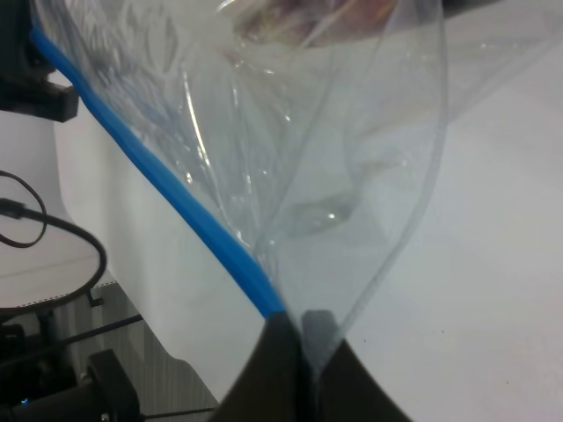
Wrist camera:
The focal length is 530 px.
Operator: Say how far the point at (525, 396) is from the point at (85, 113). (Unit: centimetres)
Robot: Roughly 54.7 cm in a straight line.
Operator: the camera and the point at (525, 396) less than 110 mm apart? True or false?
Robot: false
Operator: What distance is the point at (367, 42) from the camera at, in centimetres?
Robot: Approximately 25.2 cm.
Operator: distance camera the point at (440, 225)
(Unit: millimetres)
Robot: Estimated at 231 mm.
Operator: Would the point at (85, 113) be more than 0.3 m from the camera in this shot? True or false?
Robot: true
